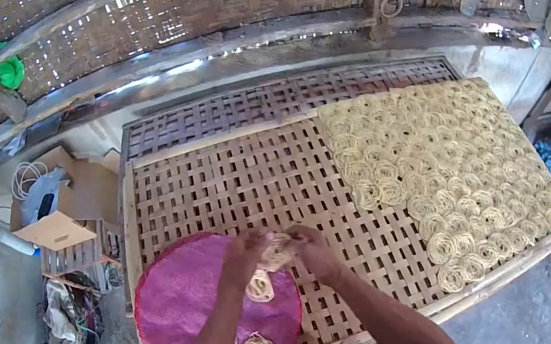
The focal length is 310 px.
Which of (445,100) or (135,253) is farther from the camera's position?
(445,100)

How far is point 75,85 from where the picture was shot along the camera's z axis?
2.870ft

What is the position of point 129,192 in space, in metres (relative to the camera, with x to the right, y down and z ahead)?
(-0.385, 0.047, 0.757)

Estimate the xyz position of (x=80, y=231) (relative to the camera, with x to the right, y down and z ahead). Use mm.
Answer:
(-695, 197, 930)

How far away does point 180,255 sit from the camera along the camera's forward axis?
2.134 feet

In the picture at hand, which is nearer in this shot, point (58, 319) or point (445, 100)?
point (445, 100)

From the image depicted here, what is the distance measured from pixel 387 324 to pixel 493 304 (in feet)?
3.821

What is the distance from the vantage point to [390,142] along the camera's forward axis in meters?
0.778

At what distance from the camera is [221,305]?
445 mm

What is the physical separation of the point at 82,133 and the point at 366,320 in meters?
1.031

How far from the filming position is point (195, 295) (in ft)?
1.981

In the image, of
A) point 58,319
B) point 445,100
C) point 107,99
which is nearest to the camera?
point 445,100

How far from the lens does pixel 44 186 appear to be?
0.865 m

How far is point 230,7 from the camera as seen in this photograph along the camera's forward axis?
2.776 ft

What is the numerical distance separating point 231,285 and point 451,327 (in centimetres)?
115.2

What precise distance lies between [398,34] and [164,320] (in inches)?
45.54

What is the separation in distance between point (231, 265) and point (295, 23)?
766mm

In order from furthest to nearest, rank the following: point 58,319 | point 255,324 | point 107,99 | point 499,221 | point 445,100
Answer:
1. point 58,319
2. point 107,99
3. point 445,100
4. point 499,221
5. point 255,324

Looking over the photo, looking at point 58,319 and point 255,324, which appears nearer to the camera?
point 255,324

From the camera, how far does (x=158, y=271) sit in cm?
63.5

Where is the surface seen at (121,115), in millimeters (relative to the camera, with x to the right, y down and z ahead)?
(-530, -204, 966)

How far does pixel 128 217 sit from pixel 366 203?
588 millimetres

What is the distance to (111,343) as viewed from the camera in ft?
3.807
